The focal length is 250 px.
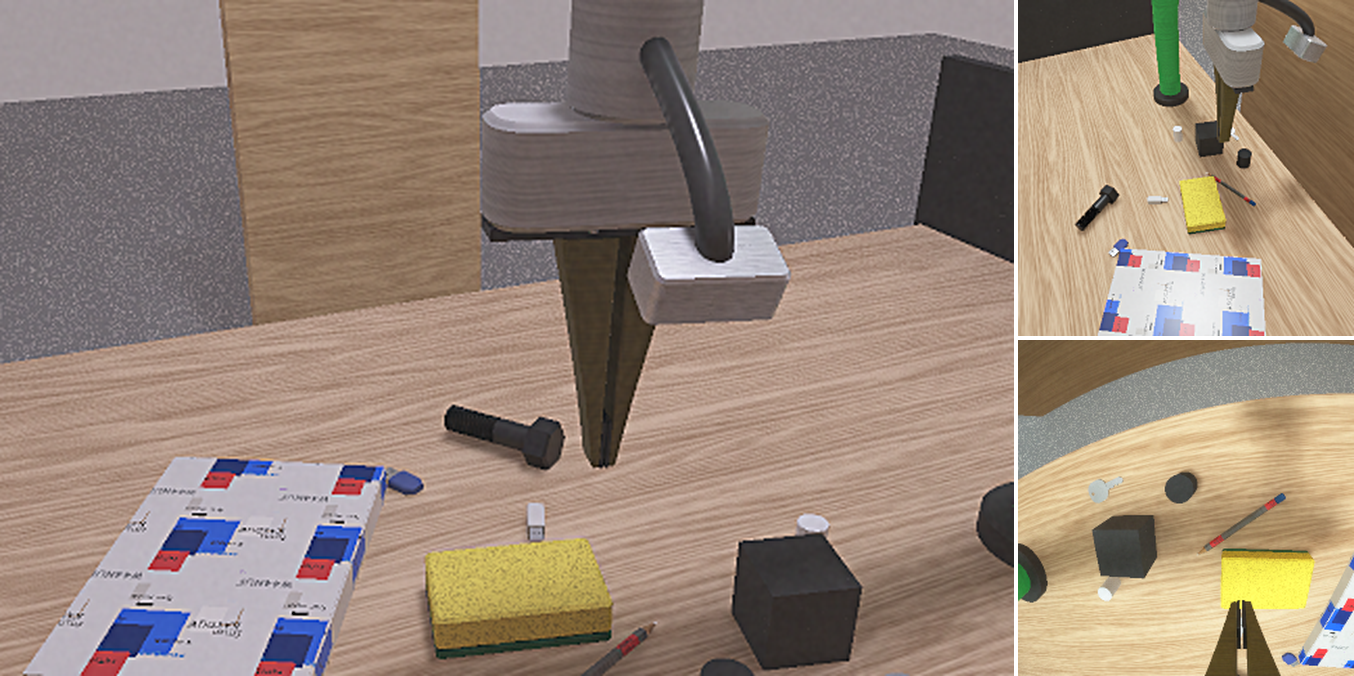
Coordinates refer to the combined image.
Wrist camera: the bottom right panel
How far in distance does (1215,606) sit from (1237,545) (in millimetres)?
87

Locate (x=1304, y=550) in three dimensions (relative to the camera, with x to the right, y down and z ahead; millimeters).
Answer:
(131, 46, 248)

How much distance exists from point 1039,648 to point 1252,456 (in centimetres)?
50.1

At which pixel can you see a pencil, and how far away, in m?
(1243,523), 0.246 m

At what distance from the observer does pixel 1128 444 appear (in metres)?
0.256

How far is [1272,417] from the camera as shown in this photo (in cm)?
22.4

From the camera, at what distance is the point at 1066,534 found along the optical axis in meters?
0.295

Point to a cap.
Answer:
[1180,487]

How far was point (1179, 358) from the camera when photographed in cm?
76.5

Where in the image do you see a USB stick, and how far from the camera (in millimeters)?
[1290, 660], 279 millimeters

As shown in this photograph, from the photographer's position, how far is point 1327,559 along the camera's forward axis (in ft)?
0.806

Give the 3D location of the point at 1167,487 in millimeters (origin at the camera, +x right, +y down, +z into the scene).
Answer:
(-17, -19, 227)

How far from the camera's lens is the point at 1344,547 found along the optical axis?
0.239 metres

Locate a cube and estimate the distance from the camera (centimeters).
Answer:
(1125, 546), 22.7 centimeters

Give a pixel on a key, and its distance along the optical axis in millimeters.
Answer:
(1102,488), 269 millimeters

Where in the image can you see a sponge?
(1265, 577)

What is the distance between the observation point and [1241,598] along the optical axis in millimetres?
246

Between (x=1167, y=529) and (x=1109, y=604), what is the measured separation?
14.2cm

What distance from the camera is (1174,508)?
0.263m
